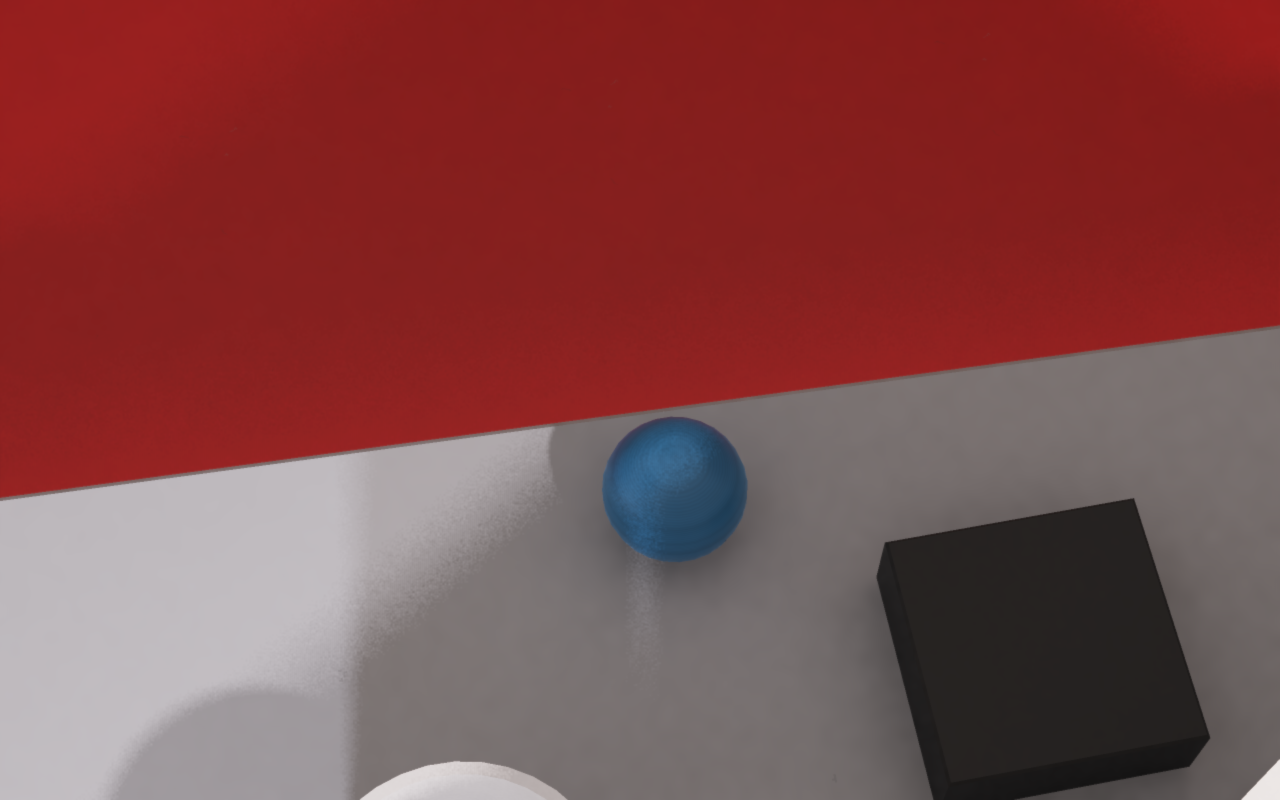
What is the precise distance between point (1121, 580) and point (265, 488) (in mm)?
239

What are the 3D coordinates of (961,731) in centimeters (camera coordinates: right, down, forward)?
(8.2, 8.5, 56.2)

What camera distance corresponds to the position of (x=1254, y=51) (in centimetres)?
144.2

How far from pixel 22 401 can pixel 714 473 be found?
0.844 meters

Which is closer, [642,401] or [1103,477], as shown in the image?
[1103,477]

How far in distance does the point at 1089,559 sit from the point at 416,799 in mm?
193

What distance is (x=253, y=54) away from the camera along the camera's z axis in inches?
56.84

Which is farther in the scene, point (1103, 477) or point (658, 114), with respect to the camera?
point (658, 114)

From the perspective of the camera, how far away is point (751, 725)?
59.0 centimetres

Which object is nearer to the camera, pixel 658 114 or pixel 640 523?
pixel 640 523

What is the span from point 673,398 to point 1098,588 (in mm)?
758

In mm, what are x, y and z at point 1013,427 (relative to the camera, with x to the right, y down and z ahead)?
(107, 8, 630)

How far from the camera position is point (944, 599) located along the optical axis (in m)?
0.578

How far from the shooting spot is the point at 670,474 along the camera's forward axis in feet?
1.903

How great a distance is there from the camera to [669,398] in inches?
52.30

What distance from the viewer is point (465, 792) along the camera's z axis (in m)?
0.512

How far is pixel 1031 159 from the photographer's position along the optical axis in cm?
140.5

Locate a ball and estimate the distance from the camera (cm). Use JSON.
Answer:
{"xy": [674, 489], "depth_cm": 57.9}
